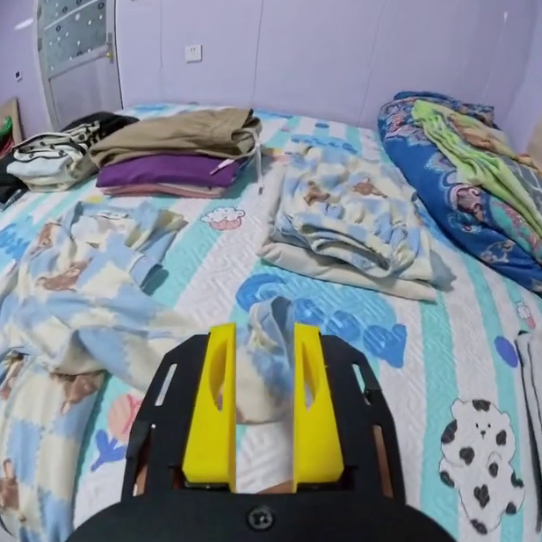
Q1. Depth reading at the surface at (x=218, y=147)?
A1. Around 480 mm.

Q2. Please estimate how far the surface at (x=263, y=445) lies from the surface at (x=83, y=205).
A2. Around 561 mm.

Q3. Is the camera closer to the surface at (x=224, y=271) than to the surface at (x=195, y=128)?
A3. Yes.

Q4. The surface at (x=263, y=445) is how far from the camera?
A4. Around 193 mm.

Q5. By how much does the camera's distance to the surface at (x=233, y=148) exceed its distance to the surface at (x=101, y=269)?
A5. Around 172 mm.

